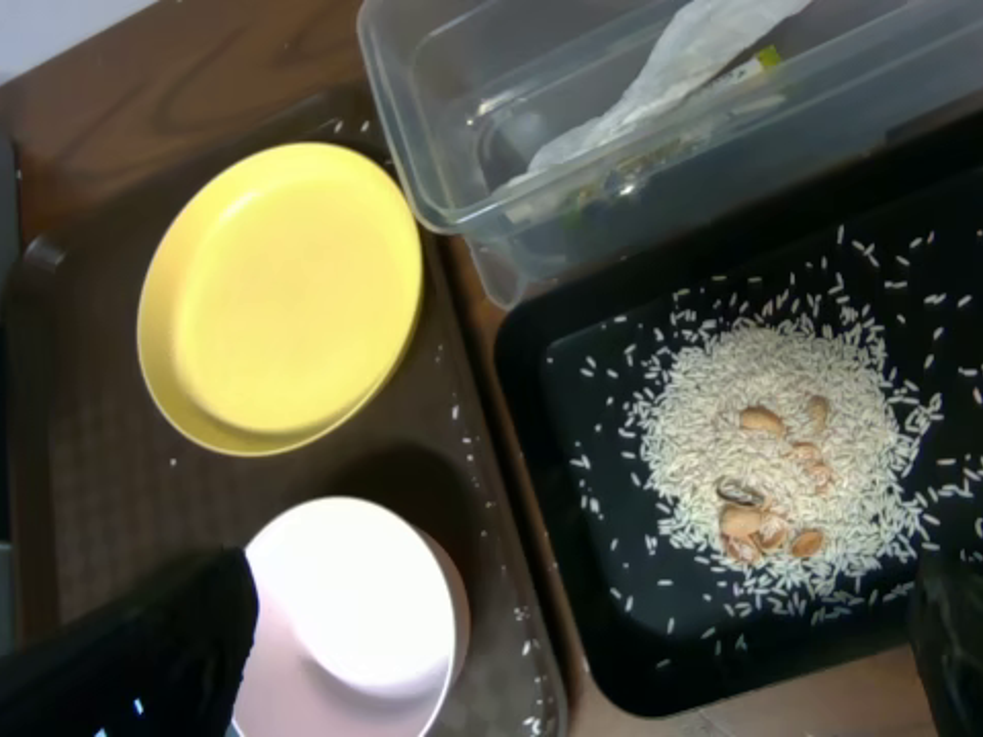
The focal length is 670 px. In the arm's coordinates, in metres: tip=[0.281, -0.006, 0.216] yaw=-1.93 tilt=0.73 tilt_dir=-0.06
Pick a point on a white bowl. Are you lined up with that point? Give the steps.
White bowl: at (363, 623)
Where the gripper would land if lowered straight down: (700, 565)
Gap right in the image ≈ -0.168 m
Gap up in the image ≈ -0.030 m
Image right, in the arm's axes = (cos(yaw), sin(yaw)) = (cos(-1.93), sin(-1.93)) = (-0.352, -0.936)
Image up, in the arm's axes = (-sin(yaw), cos(yaw)) = (0.936, -0.352)
Move = gap right × image right + gap up × image up = -0.168 × (-0.352, -0.936) + (-0.030) × (0.936, -0.352) = (0.031, 0.168) m
Goal = tip + move = (0.281, -0.006) + (0.031, 0.168) = (0.312, 0.162) m
Length of the move = √(0.031² + 0.168²) = 0.171 m
Lined up (within 0.02 m)? 0.171 ≥ 0.02, so no
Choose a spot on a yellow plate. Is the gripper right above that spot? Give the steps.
Yellow plate: at (281, 289)
Where the gripper would land if lowered straight down: (700, 565)
Gap right in the image ≈ -0.236 m
Gap up in the image ≈ 0.153 m
Image right, in the arm's axes = (cos(yaw), sin(yaw)) = (cos(-1.93), sin(-1.93)) = (-0.352, -0.936)
Image up, in the arm's axes = (-sin(yaw), cos(yaw)) = (0.936, -0.352)
Move = gap right × image right + gap up × image up = -0.236 × (-0.352, -0.936) + 0.153 × (0.936, -0.352) = (0.226, 0.167) m
Goal = tip + move = (0.281, -0.006) + (0.226, 0.167) = (0.507, 0.161) m
Length of the move = √(0.226² + 0.167²) = 0.281 m
Lined up (within 0.02 m)? 0.281 ≥ 0.02, so no
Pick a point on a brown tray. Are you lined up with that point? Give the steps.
Brown tray: at (125, 498)
Where the gripper would land if lowered straight down: (700, 565)
Gap right in the image ≈ -0.331 m
Gap up in the image ≈ 0.033 m
Image right, in the arm's axes = (cos(yaw), sin(yaw)) = (cos(-1.93), sin(-1.93)) = (-0.352, -0.936)
Image up, in the arm's axes = (-sin(yaw), cos(yaw)) = (0.936, -0.352)
Move = gap right × image right + gap up × image up = -0.331 × (-0.352, -0.936) + 0.033 × (0.936, -0.352) = (0.147, 0.298) m
Goal = tip + move = (0.281, -0.006) + (0.147, 0.298) = (0.428, 0.292) m
Length of the move = √(0.147² + 0.298²) = 0.332 m
Lined up (within 0.02 m)? 0.332 ≥ 0.02, so no
